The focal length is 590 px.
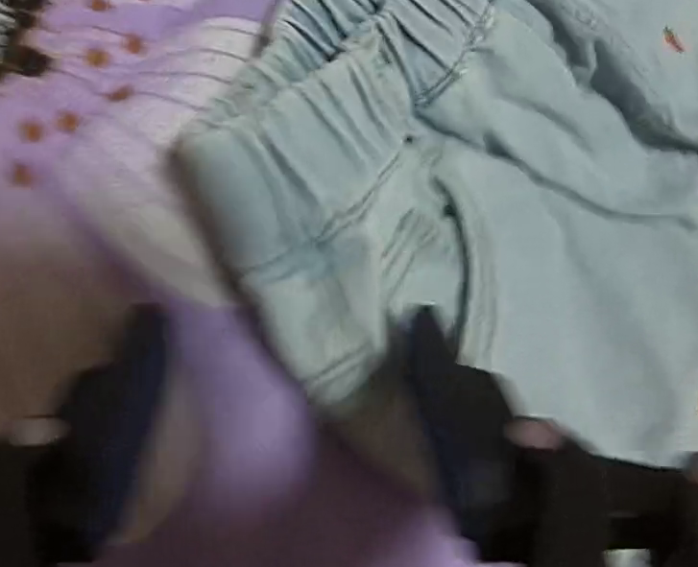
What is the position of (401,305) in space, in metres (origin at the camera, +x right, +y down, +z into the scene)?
(0.013, 0.005, 0.142)

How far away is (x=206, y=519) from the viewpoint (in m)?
0.120

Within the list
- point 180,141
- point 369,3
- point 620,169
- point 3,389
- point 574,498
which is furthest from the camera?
point 620,169

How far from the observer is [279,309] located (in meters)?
0.130

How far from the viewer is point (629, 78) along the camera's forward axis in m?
0.200

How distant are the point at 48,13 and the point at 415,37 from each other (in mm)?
103

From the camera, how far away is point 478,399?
0.318ft

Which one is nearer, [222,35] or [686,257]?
[222,35]

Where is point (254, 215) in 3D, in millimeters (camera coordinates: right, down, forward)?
(-21, -15, 130)

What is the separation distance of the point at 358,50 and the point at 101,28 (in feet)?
0.227

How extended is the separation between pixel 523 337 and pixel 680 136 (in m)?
0.122

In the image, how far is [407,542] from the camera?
0.137 metres

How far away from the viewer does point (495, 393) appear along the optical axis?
99 mm

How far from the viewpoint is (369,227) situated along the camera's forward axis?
13.9 cm

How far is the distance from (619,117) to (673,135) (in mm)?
29

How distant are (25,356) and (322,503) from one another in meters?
0.074

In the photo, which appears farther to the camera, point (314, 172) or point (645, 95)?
point (645, 95)

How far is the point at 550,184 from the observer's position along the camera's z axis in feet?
0.580

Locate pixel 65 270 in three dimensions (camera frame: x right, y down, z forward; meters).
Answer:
(-0.061, -0.001, 0.118)

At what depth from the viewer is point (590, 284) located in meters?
0.177

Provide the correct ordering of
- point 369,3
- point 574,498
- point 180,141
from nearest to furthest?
1. point 574,498
2. point 180,141
3. point 369,3

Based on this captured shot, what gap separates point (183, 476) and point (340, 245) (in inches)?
2.49

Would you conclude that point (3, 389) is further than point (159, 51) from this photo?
No
